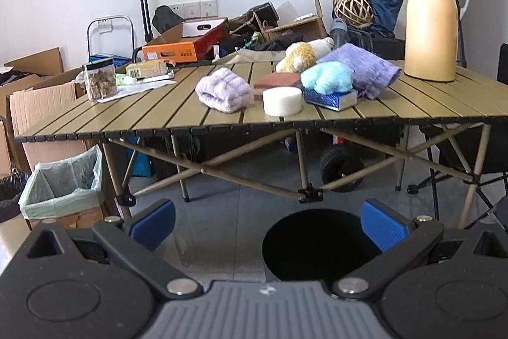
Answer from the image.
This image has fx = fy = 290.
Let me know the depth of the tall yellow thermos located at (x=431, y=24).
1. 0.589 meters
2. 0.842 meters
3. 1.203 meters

1

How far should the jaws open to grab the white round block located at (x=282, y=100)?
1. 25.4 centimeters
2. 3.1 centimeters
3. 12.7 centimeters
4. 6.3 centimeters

4

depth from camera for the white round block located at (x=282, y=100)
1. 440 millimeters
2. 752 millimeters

1

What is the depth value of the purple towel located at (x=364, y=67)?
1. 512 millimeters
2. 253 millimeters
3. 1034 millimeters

1

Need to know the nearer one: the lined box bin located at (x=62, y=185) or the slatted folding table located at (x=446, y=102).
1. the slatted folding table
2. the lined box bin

1

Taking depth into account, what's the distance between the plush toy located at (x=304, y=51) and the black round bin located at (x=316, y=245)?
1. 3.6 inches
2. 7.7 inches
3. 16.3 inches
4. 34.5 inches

3

